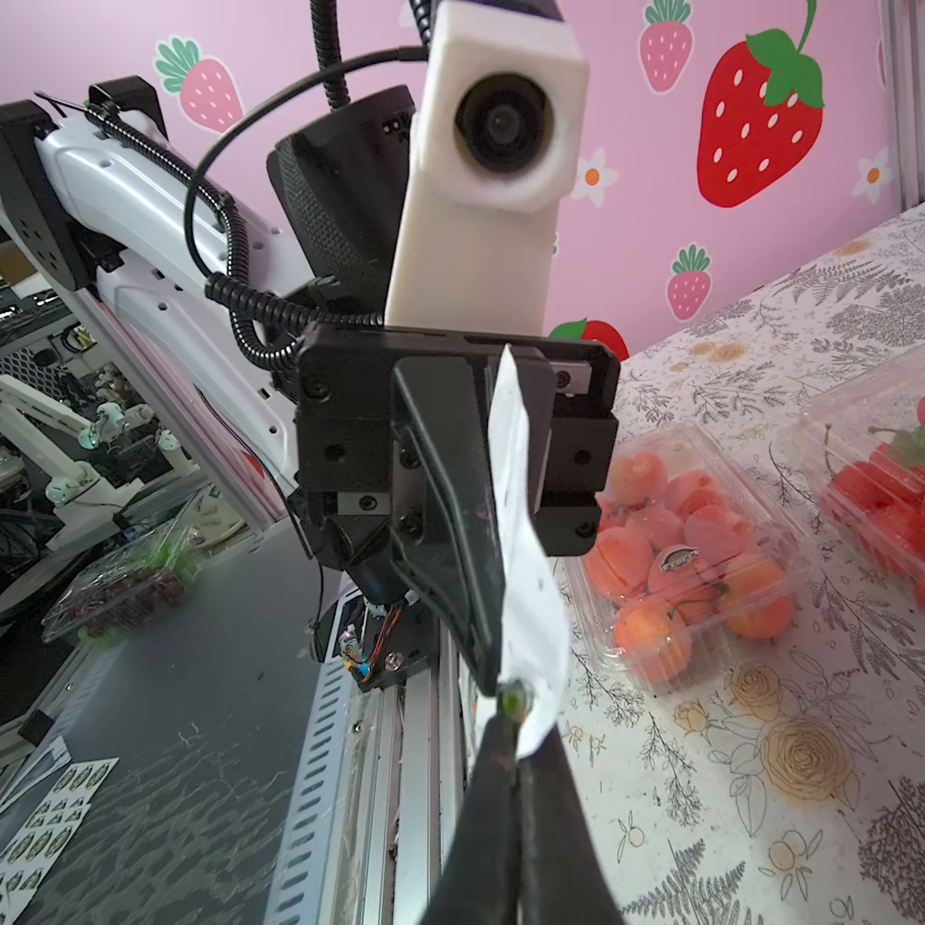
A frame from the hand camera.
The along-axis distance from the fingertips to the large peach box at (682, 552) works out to 7.9 inches.
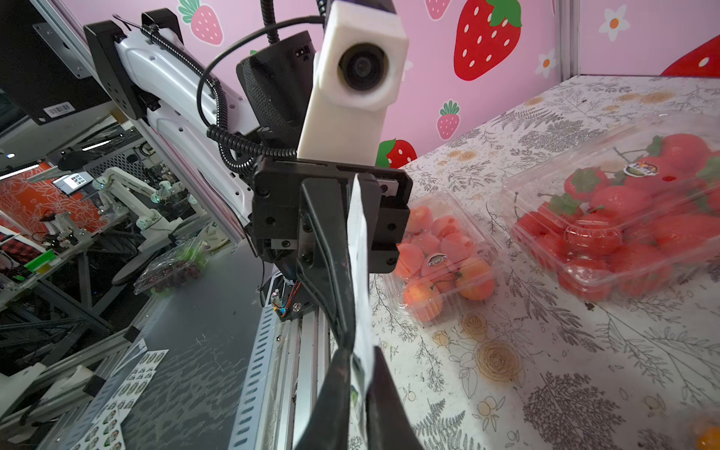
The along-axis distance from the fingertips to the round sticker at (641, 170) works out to 6.7 inches.
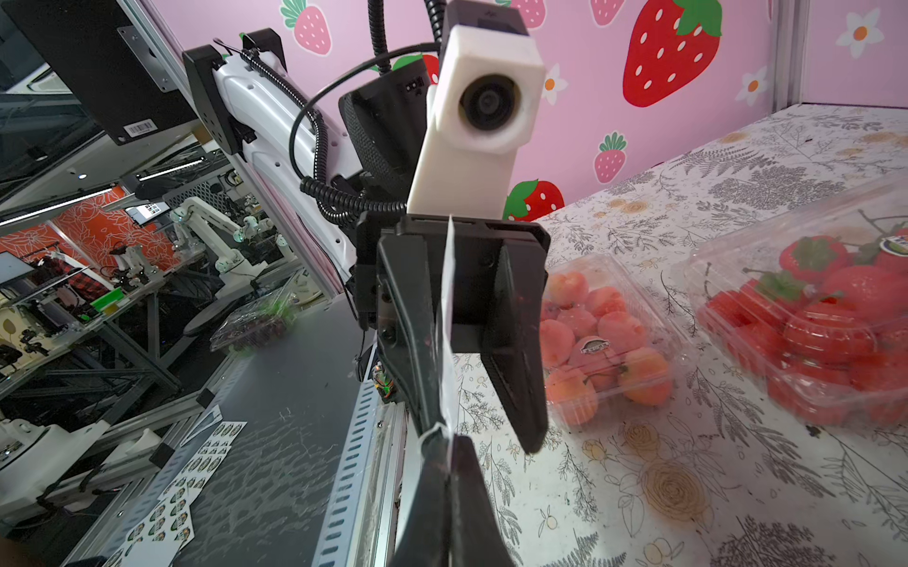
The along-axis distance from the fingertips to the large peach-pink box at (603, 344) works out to 6.7 inches.
